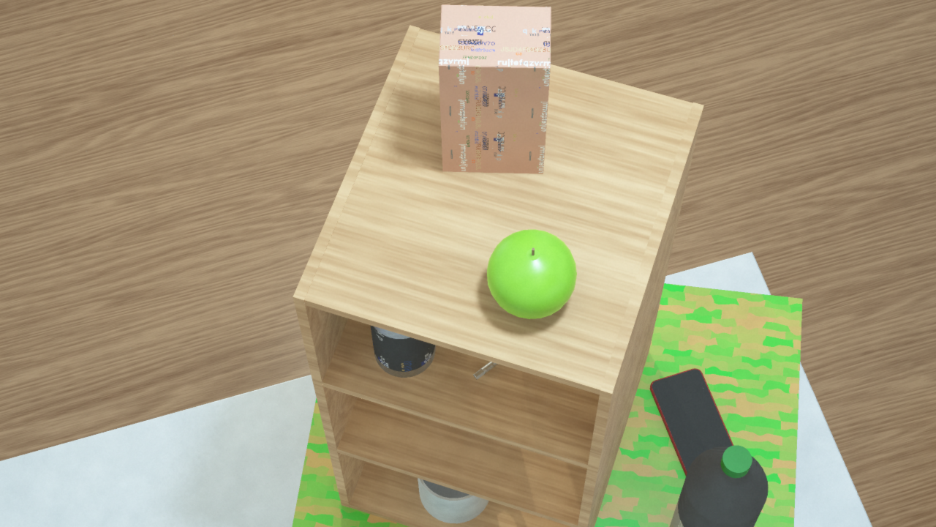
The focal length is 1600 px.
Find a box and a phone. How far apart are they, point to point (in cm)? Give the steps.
Box: pixel (494, 88), depth ~ 138.0 cm
Phone: pixel (689, 415), depth ~ 199.3 cm
Difference in the image plane ~ 42.3 cm
Depth difference = 199.3 - 138.0 = 61.3 cm
Total distance = sqrt(difference in the image plane**2 + depth difference**2) = sqrt(42.3**2 + 61.3**2) = 74.5 cm
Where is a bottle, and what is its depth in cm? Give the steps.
Position in the image: (722, 490)
Edge pixels: (683, 486), (768, 486)
Size in pixels = 768 - 683 = 85 px
Physical size ~ 8.9 cm
Depth = focal length * physical size / size in pixels = 1600 * 8.9 / 85 = 167.5 cm
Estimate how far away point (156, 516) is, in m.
1.95
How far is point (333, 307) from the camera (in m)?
1.44
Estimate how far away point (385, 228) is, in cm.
148.0
